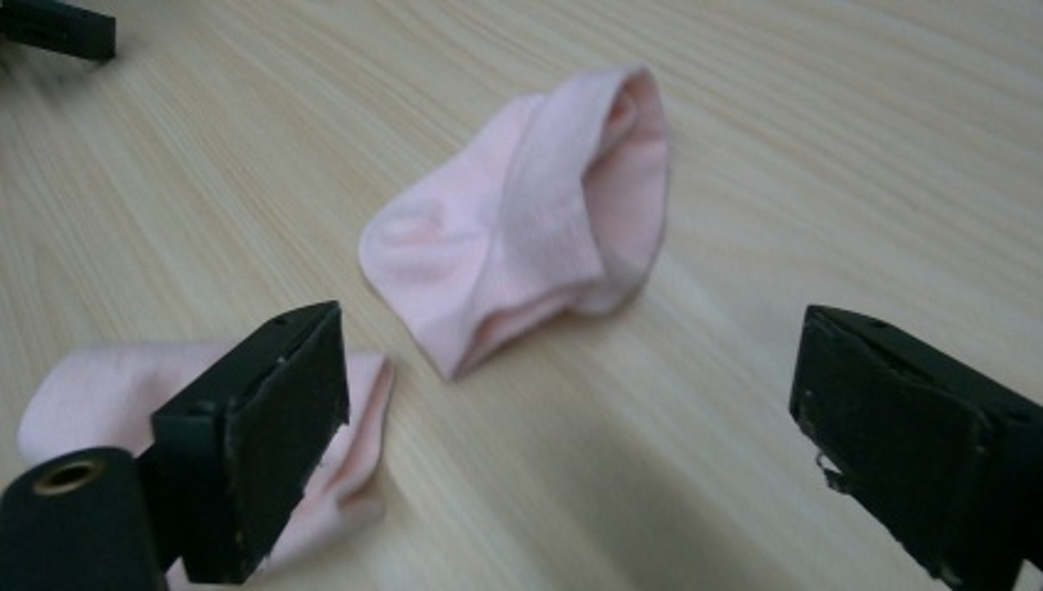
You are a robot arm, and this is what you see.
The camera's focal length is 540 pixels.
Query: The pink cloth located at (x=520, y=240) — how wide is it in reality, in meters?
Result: Around 0.112 meters across.
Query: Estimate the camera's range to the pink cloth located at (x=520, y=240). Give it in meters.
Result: The pink cloth located at (x=520, y=240) sits about 0.154 meters away.
